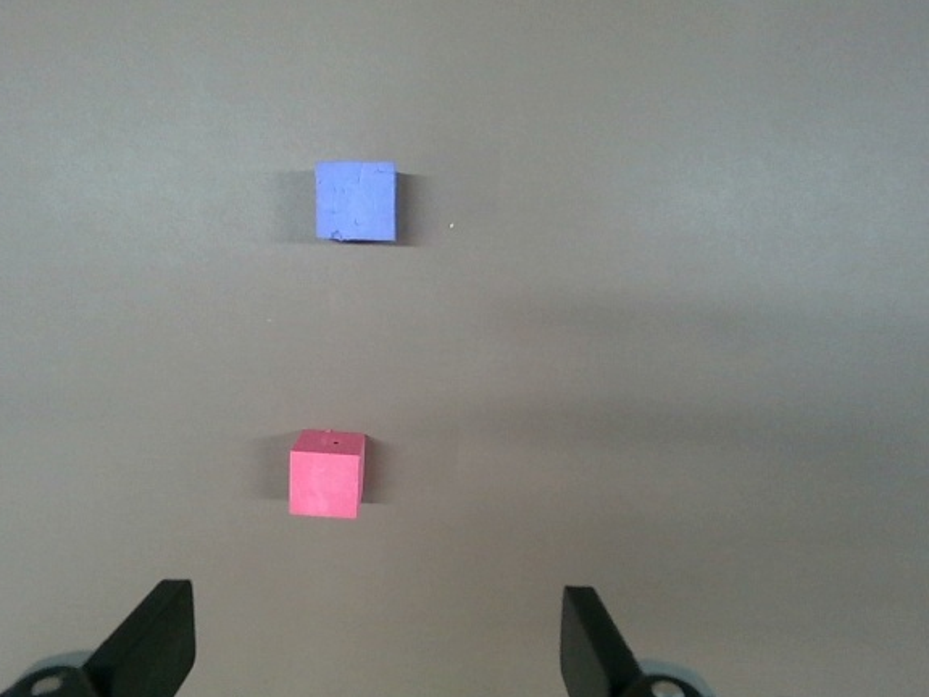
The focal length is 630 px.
Q: Turn the image a quarter turn anticlockwise: which of the purple cube near [354, 191] or the small matte pinkish-red foam-like cube near [328, 457] is then nearer the left-hand edge?
A: the purple cube
Q: Suppose a haze effect is added that grows stronger toward the bottom of the picture; which of the purple cube near [354, 191] or the small matte pinkish-red foam-like cube near [328, 457] looks hazier?
A: the small matte pinkish-red foam-like cube
